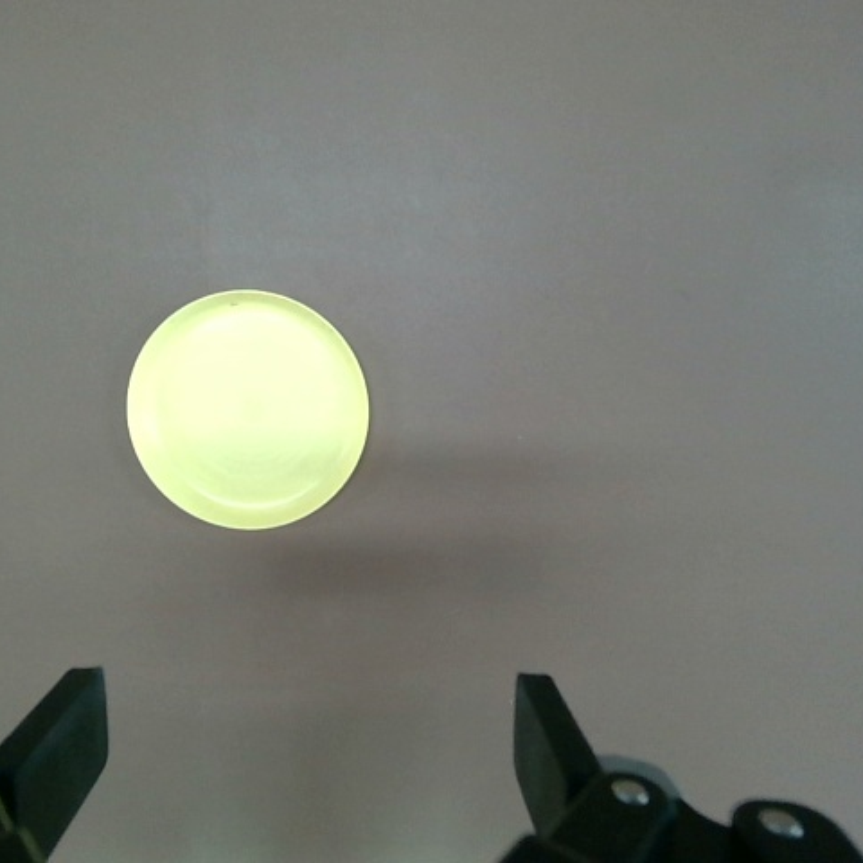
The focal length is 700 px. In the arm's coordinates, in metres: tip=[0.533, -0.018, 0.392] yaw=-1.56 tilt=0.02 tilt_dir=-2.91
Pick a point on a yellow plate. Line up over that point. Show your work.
Yellow plate: pixel (247, 403)
Where the gripper would land: (342, 444)
Offset right in the picture ≈ -0.075 m
Offset up in the picture ≈ 0.034 m
Picture right, in the arm's axes = (cos(yaw), sin(yaw)) = (cos(-1.56), sin(-1.56)) = (0.011, -1.000)
Picture up, in the arm's axes = (-sin(yaw), cos(yaw)) = (1.000, 0.011)
Move = offset right × picture right + offset up × picture up = -0.075 × (0.011, -1.000) + 0.034 × (1.000, 0.011) = (0.033, 0.075) m
Target = tip + move = (0.533, -0.018) + (0.033, 0.075) = (0.566, 0.057) m
Length of the move = √(0.033² + 0.075²) = 0.082 m
Lined up to begin with (within 0.02 m)? 0.082 ≥ 0.02, so no
